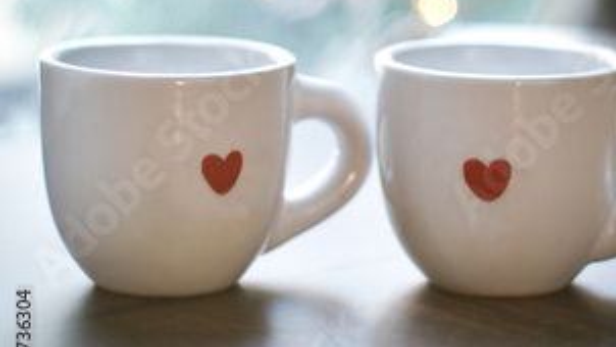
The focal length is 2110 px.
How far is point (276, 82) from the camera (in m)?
0.708
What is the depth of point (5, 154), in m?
0.904
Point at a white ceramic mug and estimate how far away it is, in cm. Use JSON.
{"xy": [527, 160], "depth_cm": 70.2}
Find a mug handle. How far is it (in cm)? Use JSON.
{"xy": [335, 170], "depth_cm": 74.9}
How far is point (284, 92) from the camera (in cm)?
71.4
